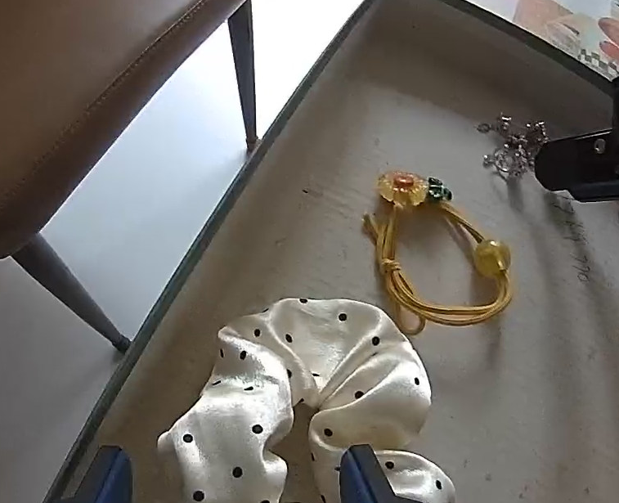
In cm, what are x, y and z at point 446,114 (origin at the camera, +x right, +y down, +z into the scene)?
(6.1, -6.1, 21.1)

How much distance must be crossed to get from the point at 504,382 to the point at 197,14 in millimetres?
421

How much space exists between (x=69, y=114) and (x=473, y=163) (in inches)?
12.04

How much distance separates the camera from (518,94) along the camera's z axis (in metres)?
0.22

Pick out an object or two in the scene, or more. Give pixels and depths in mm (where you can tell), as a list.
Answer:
- yellow hair tie (443, 252)
- silver chain (513, 145)
- polka-dot scrunchie (296, 464)
- shallow tray (541, 375): 164 mm

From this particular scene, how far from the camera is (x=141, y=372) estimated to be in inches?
5.02

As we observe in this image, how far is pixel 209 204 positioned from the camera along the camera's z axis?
33.36 inches

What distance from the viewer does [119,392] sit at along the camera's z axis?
11.9 centimetres

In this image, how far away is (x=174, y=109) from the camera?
923mm

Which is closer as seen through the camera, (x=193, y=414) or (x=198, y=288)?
(x=193, y=414)

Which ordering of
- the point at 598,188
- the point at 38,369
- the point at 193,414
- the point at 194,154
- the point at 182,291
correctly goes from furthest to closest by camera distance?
1. the point at 194,154
2. the point at 38,369
3. the point at 598,188
4. the point at 182,291
5. the point at 193,414

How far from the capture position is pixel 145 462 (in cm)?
13.7

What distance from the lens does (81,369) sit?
70.6cm

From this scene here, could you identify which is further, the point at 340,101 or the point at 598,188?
the point at 340,101

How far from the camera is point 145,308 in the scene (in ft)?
2.50

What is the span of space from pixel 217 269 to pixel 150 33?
0.34 meters

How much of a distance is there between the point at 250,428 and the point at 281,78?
3.167ft

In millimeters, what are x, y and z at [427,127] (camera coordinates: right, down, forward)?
(50, -53, 206)
